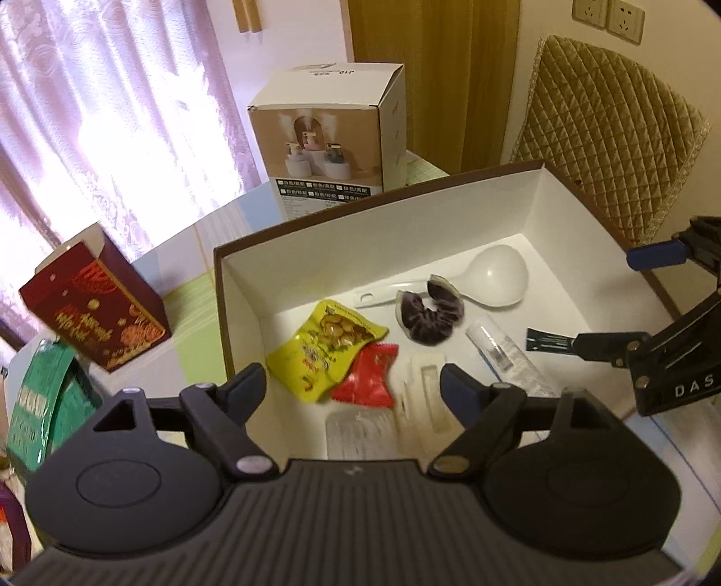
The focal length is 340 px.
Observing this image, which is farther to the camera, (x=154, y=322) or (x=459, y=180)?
(x=154, y=322)

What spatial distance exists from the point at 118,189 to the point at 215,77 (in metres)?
0.567

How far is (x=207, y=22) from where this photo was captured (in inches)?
32.09

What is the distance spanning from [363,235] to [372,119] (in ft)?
0.351

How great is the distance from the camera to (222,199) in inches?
55.18

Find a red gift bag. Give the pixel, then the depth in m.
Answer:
(95,306), 0.260 m

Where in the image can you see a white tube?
[505, 356]

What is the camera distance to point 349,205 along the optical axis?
278 mm

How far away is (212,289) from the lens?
0.391 m

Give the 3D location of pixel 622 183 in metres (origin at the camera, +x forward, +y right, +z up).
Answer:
(0.534, 0.586, 0.226)

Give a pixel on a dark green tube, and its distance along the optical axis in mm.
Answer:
(548, 340), 298 mm

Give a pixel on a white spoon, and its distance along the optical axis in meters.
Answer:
(491, 279), 0.338 meters

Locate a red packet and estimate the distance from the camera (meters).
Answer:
(367,379), 0.278 meters

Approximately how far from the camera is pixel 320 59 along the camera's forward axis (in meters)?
0.510

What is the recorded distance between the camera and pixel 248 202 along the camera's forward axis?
483 millimetres

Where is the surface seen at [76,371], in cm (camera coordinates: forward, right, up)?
(31.2, -35.6, -10.8)

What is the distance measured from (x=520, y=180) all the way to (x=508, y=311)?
0.141 m

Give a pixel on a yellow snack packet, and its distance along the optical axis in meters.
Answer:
(329, 347), 0.313 meters

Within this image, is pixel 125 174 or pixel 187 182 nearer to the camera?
pixel 125 174

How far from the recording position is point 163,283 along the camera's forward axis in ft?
1.327

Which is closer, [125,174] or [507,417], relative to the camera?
[507,417]

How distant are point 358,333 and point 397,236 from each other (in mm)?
102

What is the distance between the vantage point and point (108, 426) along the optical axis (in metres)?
0.068
